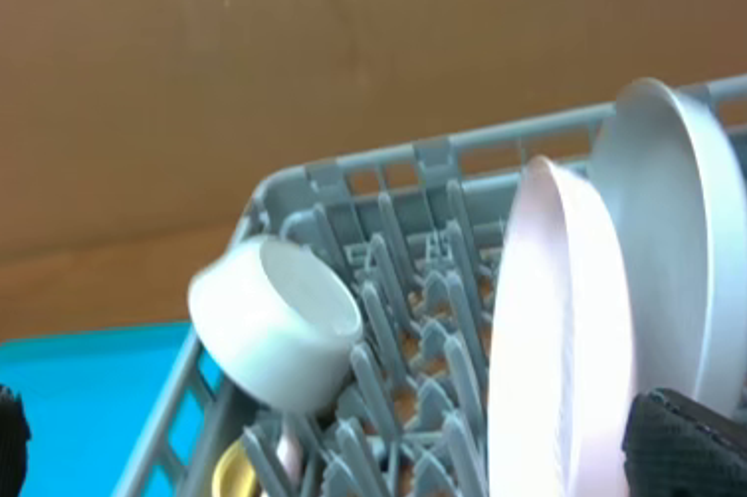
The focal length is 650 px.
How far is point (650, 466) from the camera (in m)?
0.09
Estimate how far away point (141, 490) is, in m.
0.32
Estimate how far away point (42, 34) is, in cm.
67.3
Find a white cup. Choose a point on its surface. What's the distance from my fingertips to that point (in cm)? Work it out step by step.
Where the fingertips would meet: pixel (324, 420), depth ≈ 9.5 cm
White cup: pixel (276, 317), depth ≈ 35.9 cm
Forward = object depth - fingertip depth = 35.9 - 9.5 = 26.4 cm
Right of the fingertips ≈ -2.7 cm
Down from the fingertips ≈ 4.0 cm
Straight-line distance = √(forward² + right² + down²) = √(26.4² + (-2.7)² + 4.0²) = 26.8 cm
